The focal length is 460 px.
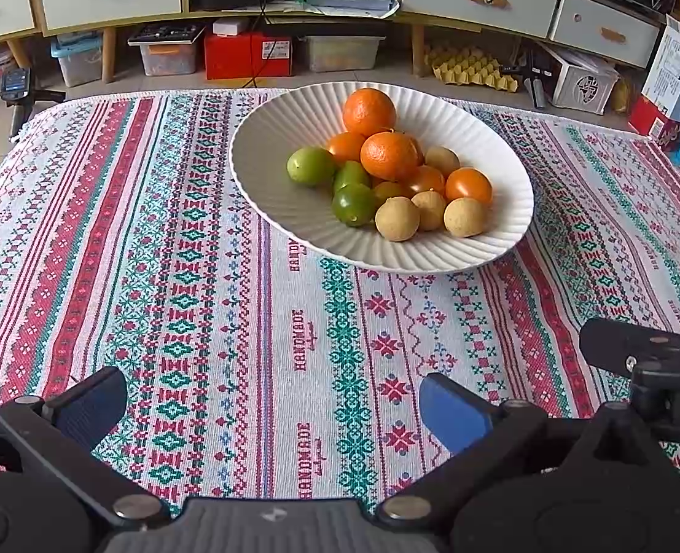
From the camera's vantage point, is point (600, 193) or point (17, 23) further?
point (17, 23)

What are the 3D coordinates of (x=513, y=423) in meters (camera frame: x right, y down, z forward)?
(0.038, 0.031, 0.090)

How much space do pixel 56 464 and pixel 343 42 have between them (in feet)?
4.032

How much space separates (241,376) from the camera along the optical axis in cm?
23.1

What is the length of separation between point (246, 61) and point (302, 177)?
92.7cm

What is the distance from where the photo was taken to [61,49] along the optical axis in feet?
3.025

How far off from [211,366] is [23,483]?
179 millimetres

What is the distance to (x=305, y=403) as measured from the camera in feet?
0.742

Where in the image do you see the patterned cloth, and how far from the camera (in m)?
[189, 278], 0.266 m

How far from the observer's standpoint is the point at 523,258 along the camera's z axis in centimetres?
31.7

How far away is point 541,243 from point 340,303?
17.4cm

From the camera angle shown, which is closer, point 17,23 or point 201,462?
point 201,462

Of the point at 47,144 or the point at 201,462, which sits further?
the point at 47,144

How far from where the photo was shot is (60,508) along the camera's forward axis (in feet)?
0.167

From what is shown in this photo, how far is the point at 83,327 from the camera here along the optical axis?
23.3 centimetres

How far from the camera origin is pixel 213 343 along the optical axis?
0.787 ft

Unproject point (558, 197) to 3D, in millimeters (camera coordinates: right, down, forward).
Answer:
(194, -67, 366)

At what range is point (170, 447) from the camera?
0.657ft
